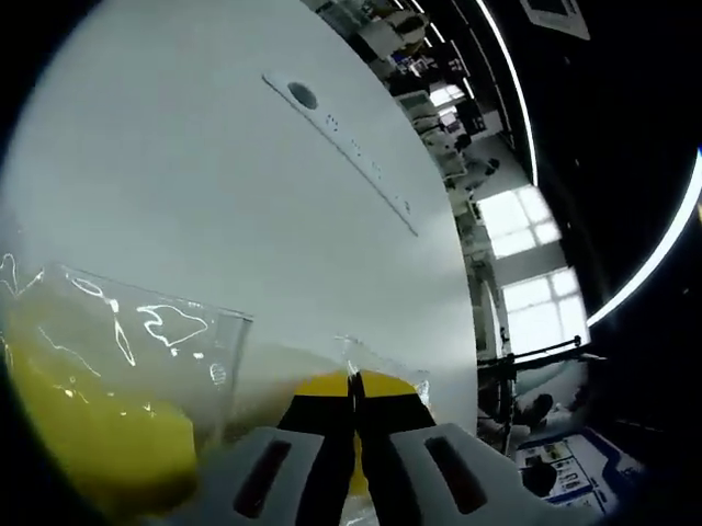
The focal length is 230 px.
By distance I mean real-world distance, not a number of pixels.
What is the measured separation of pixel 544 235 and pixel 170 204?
5706 mm

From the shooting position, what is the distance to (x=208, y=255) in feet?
0.31

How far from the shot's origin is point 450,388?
0.32 metres

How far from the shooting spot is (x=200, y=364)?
7.5cm

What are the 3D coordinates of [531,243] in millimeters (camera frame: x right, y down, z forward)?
(3845, -434, 3982)

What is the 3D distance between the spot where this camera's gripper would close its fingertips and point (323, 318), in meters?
0.03

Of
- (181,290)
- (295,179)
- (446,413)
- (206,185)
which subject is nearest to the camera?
(181,290)

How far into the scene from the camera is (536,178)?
13.020 feet

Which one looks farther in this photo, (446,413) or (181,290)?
(446,413)

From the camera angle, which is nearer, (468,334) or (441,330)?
(441,330)

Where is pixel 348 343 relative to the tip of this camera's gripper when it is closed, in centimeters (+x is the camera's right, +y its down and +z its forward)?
(-0.2, 0.6, 3.2)

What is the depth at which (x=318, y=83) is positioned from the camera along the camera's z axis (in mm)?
235

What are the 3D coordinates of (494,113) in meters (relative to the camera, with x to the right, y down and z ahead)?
(3.742, -4.044, 4.427)

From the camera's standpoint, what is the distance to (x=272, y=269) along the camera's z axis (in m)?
0.12

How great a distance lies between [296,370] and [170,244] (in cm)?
9.1

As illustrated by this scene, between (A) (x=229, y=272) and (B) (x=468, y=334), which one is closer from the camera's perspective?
(A) (x=229, y=272)

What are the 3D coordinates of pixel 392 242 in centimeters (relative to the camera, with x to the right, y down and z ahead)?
(4.3, -2.4, 26.5)

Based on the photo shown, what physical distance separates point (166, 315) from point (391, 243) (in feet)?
0.75

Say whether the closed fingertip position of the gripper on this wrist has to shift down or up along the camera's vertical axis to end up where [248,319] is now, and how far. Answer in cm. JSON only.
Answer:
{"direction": "up", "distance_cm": 2.3}

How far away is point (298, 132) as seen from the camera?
0.575 feet

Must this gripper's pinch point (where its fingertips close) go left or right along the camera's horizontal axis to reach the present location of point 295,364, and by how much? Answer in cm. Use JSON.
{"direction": "left", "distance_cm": 3.0}

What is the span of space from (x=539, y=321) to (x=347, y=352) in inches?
195.82

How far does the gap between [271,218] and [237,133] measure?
6.5 cm

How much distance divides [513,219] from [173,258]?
227.98 inches

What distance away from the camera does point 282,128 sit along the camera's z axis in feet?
0.52

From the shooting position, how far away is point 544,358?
0.62 metres

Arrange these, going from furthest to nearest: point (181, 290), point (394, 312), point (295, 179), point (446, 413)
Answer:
point (446, 413), point (394, 312), point (295, 179), point (181, 290)
